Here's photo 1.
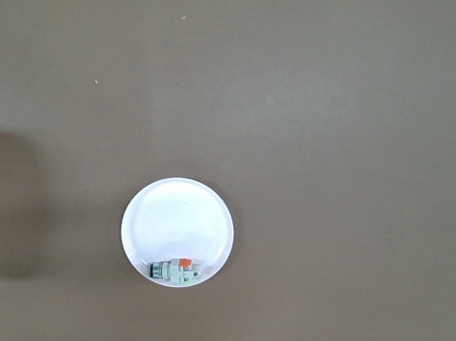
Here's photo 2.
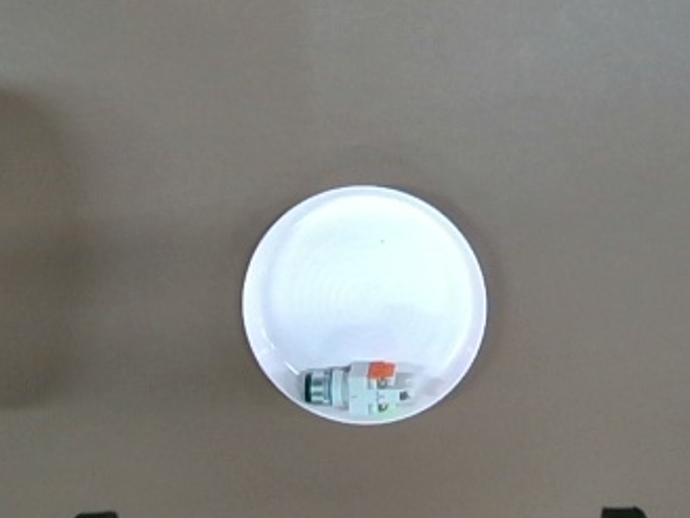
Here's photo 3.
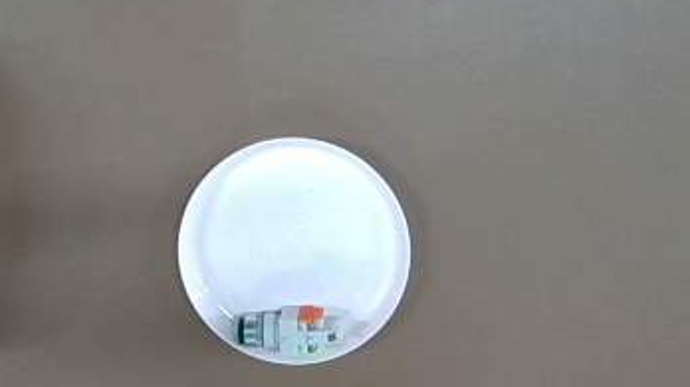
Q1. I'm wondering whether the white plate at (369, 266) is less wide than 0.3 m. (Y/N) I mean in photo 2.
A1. Y.

